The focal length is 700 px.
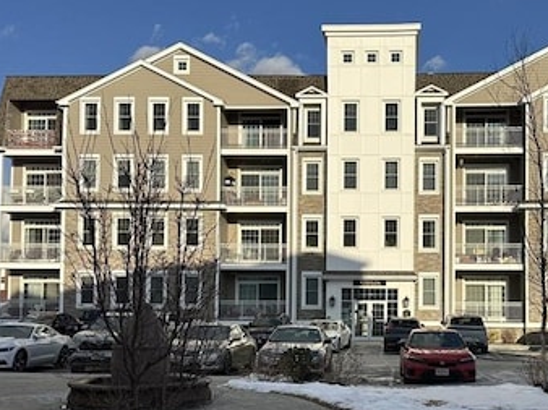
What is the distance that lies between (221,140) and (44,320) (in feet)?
47.8

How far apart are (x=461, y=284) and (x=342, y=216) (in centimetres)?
824

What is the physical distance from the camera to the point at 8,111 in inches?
1912

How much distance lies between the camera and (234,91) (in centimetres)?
4471

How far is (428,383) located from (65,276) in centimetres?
2947

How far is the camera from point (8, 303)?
1756 inches

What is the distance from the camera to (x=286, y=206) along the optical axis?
4246cm

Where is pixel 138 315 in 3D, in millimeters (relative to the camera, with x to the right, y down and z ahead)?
(-1282, 1060, 6846)

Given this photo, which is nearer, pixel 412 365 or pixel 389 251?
pixel 412 365

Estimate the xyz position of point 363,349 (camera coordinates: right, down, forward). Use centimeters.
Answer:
(419, 675, 3224)

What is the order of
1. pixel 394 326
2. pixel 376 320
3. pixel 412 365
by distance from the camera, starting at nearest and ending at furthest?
pixel 412 365 < pixel 394 326 < pixel 376 320

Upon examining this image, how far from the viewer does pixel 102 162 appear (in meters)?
41.9

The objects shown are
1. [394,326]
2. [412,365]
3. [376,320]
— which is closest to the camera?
[412,365]

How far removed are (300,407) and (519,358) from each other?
18.3m

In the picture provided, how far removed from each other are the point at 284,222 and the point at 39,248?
15035 millimetres

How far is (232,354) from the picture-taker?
20.2 m

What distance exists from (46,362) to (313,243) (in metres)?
21.7

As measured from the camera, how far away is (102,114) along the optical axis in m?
42.7

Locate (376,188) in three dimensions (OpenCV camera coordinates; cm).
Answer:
(609, -96, 4134)

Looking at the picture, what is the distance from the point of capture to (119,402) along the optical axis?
758 cm

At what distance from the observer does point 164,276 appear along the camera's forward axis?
909cm

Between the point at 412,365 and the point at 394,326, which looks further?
the point at 394,326

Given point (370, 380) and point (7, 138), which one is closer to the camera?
point (370, 380)
